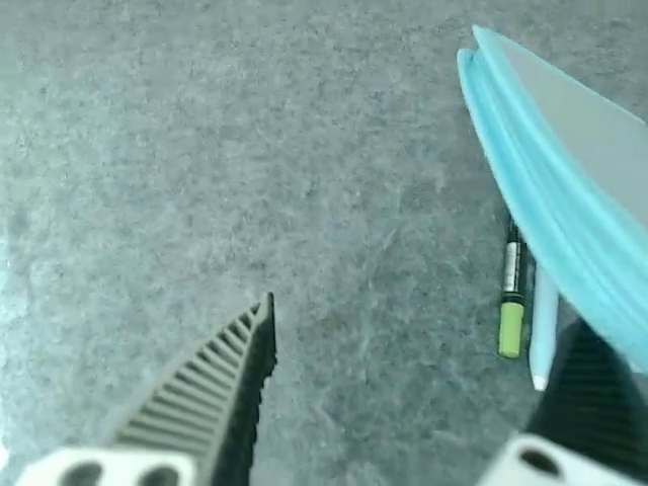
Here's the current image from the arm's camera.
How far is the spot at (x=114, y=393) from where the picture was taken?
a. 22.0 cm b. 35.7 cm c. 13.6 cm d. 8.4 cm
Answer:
a
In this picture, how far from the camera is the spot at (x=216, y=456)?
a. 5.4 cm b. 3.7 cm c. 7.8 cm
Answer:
c
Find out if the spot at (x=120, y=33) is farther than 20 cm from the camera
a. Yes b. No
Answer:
a
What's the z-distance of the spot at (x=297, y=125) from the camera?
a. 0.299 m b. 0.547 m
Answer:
a
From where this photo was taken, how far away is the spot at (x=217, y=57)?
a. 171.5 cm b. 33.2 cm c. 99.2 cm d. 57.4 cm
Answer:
b
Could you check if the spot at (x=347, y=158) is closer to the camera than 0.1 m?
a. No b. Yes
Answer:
a
